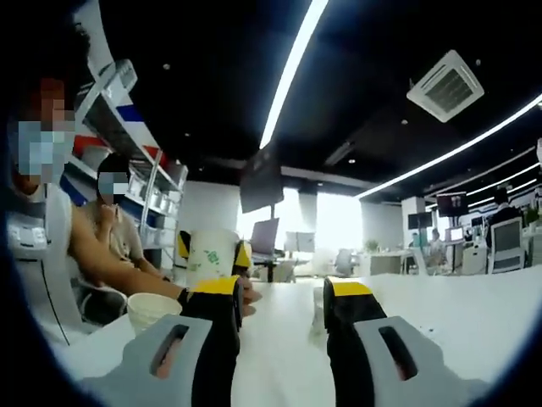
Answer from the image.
| the surface at (328, 91) to the surface at (357, 199) straight line | 4.46 m |
| the surface at (315, 104) range from camera | 2.39 m |
| estimated 3D distance, the surface at (270, 185) to the surface at (315, 104) | 2.02 m |
| direct distance the surface at (402, 137)–the surface at (408, 110) | 0.78 m |
| nearer of the surface at (402, 137) and the surface at (270, 185) | the surface at (270, 185) |
| the surface at (372, 298) distance from lens | 0.07 m |
| larger camera distance the surface at (408, 110) or the surface at (357, 199) | the surface at (357, 199) |
